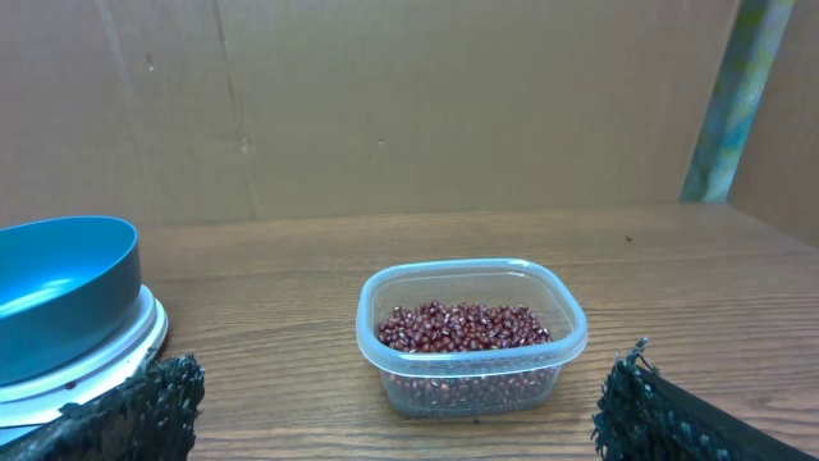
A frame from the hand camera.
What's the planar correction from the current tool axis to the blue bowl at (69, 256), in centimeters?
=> Move the gripper 31.6 centimeters left and 11.2 centimeters down.
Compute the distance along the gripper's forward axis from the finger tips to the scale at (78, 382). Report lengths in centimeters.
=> Approximately 15.7 centimeters.
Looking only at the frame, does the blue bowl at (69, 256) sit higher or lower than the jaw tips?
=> The blue bowl at (69, 256) is higher in the frame.
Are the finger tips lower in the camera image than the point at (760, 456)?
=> No.
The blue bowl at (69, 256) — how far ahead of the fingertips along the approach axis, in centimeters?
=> I'd say 26.5 centimeters.
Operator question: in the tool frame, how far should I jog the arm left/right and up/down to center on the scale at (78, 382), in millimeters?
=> To center the scale at (78, 382) on the tool axis, the gripper moves 244 millimeters left and 159 millimeters down.
